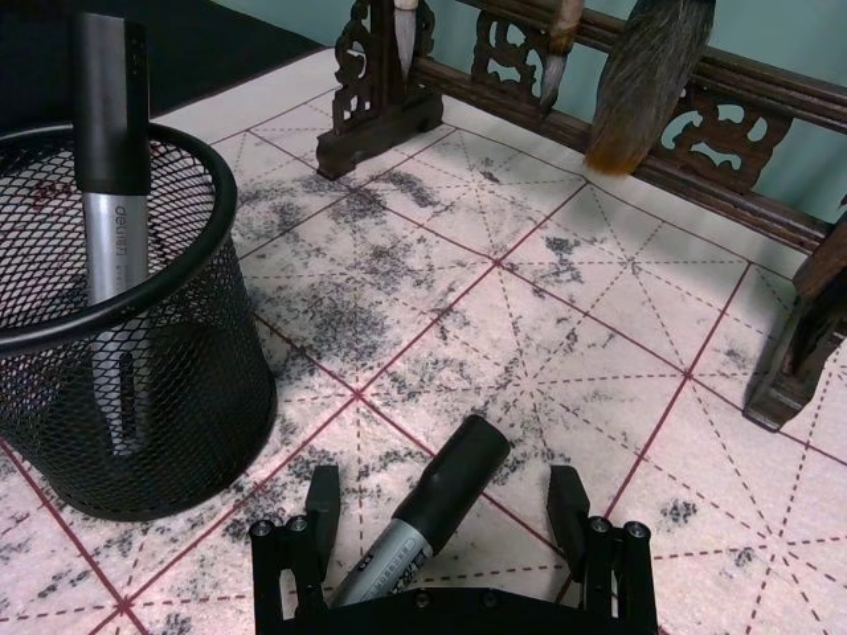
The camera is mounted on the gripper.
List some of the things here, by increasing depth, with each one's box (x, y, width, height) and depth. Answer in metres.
black and silver marker: [71, 12, 80, 442], 0.133 m
black mesh pen holder: [0, 126, 277, 394], 0.135 m
black and silver marker: [332, 415, 178, 192], 0.167 m
dark wooden brush rack: [318, 0, 529, 431], 0.195 m

